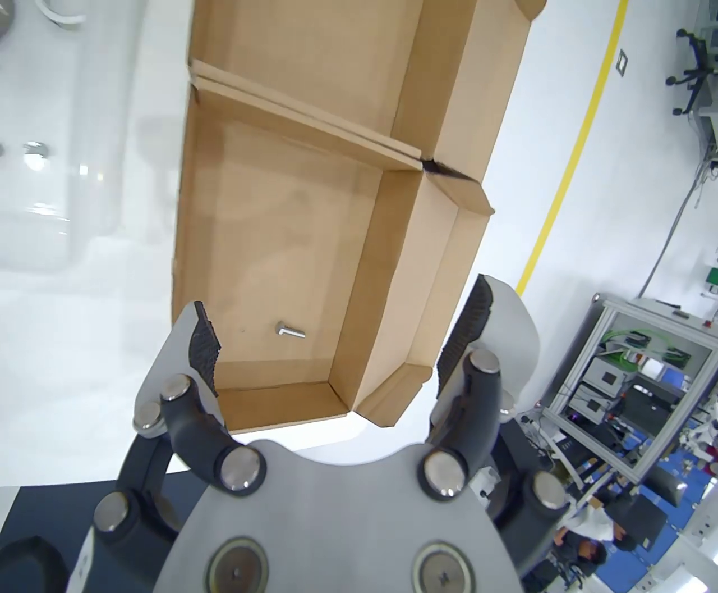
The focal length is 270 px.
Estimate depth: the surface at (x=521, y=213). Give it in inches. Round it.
Depth: 58 in.
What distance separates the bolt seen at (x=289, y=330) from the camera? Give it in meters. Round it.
The camera is 0.35 m from the bolt seen at (x=289, y=330).
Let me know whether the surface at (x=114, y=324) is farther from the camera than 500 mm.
nope
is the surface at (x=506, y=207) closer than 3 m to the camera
yep
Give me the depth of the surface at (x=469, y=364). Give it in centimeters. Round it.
The camera is 8 cm from the surface at (x=469, y=364).
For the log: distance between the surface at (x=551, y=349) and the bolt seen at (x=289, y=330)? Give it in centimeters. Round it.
The distance is about 269 cm.
